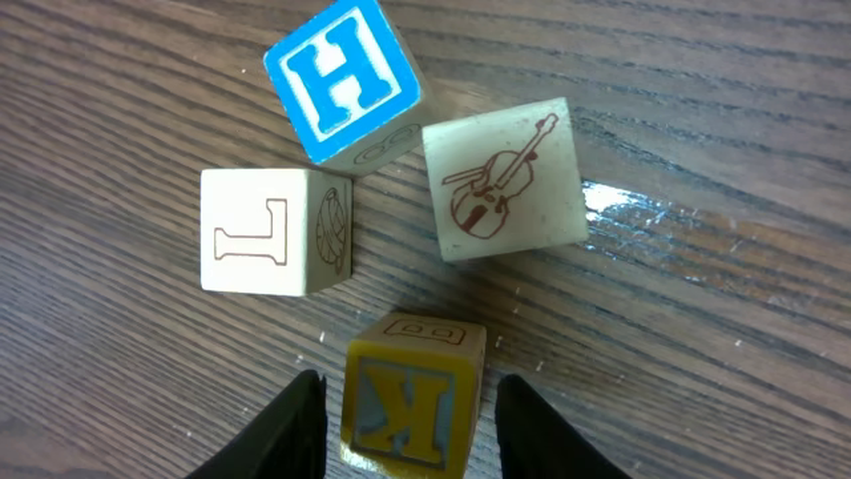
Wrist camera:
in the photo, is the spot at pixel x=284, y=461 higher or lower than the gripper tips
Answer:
Lower
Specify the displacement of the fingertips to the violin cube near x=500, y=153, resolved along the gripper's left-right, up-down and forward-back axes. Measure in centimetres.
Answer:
Right 1.6 centimeters, up 5.0 centimeters, forward 1.7 centimeters
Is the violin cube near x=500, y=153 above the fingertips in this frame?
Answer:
Yes
